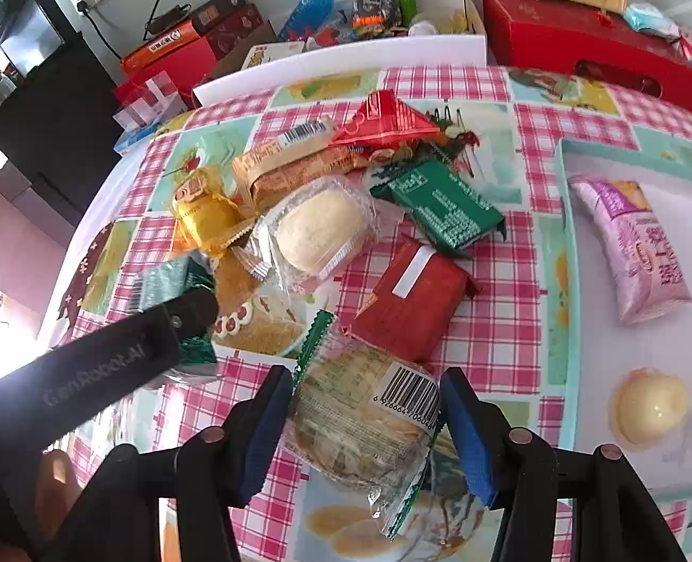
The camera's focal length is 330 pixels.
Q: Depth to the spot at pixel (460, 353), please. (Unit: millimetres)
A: Approximately 163 millimetres.
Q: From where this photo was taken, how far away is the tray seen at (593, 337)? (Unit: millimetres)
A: Approximately 140 millimetres.
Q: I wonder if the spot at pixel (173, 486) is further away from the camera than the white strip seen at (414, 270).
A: No.
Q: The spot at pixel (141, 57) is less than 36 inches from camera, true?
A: Yes.
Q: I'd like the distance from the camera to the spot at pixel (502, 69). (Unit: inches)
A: Approximately 9.9 inches.
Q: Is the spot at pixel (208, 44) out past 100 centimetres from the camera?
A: No.
